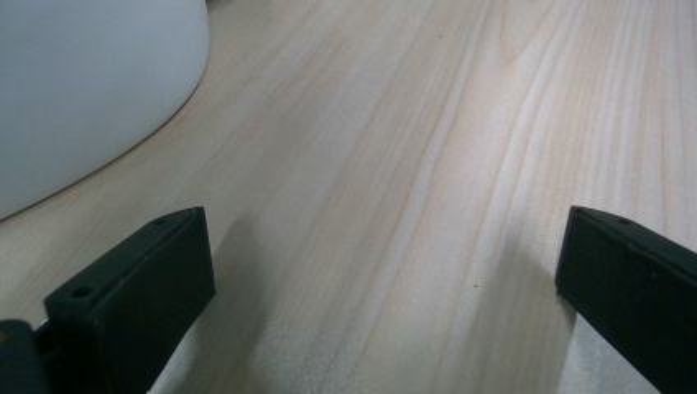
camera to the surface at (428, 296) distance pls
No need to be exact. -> 10 cm
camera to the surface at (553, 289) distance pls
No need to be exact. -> 10 cm
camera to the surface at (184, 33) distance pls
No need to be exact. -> 11 cm
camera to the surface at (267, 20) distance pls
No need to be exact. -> 15 cm
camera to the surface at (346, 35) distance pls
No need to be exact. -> 14 cm
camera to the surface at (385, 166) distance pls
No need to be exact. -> 11 cm
